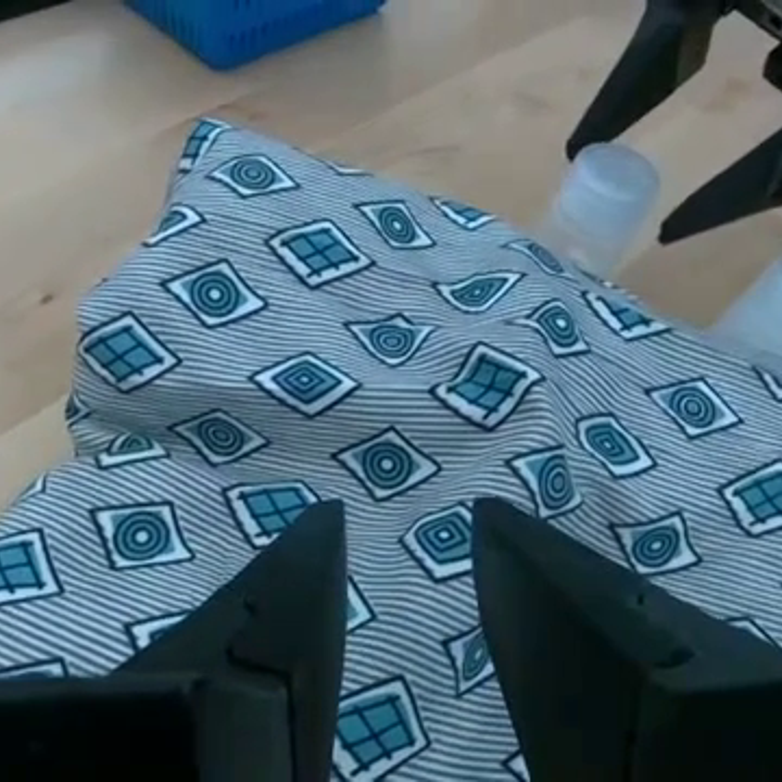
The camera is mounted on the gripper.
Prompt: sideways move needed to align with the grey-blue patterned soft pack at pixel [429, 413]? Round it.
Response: right: 1 centimetre

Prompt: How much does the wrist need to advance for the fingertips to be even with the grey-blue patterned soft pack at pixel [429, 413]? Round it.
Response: 5 centimetres

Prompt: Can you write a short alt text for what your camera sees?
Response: Dark gripper jaws reach over a crumpled patterned cloth on a light wooden surface.

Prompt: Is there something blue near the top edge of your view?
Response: Yes, there is.

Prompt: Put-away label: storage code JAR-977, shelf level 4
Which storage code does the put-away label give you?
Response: The storage code on the label is JAR-977.

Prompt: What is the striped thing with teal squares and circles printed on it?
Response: A piece of patterned fabric

